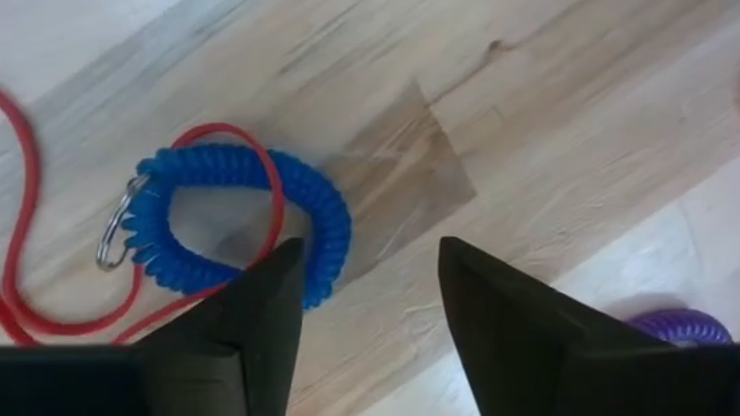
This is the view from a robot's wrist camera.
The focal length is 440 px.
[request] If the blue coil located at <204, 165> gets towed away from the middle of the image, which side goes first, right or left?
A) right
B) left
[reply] B
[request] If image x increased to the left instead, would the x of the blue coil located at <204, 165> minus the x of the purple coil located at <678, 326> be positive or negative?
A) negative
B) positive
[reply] B
